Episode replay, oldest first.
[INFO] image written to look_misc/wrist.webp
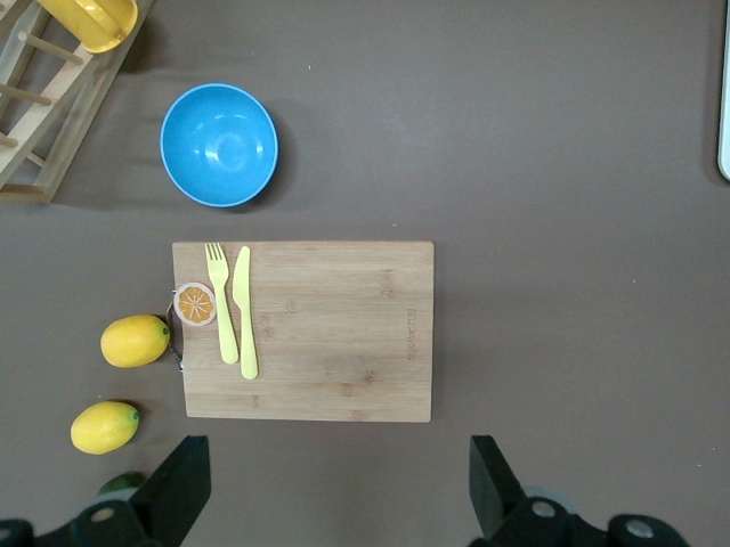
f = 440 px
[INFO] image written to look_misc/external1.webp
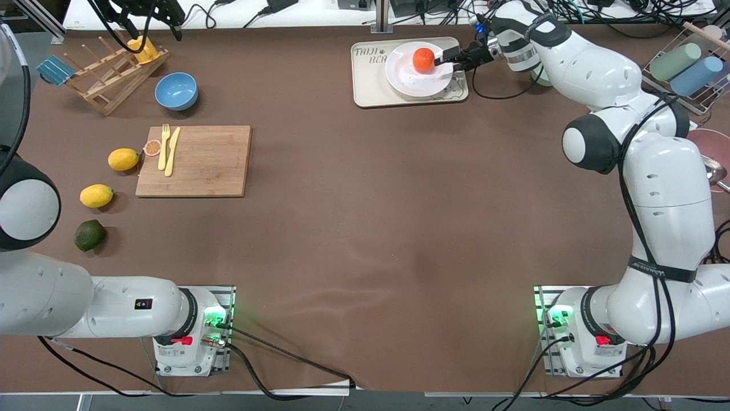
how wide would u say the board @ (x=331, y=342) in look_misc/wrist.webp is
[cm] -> Approximately 32.3 cm
